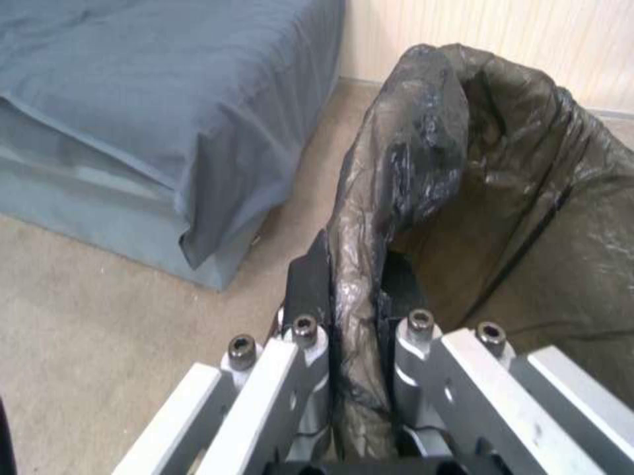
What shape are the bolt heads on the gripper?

The bolt heads are round, like short cylinders.

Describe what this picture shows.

A robot gripper is at the edge of a bin-like opening lined with a dark plastic bag, with a bed-like piece of furniture under a grey-blue cover standing nearby on a beige floor.

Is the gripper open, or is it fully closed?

Partly open, around the plastic

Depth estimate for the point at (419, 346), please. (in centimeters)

9.6

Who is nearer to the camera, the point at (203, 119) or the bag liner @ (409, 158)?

bag liner @ (409, 158)

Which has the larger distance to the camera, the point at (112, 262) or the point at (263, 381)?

point at (112, 262)

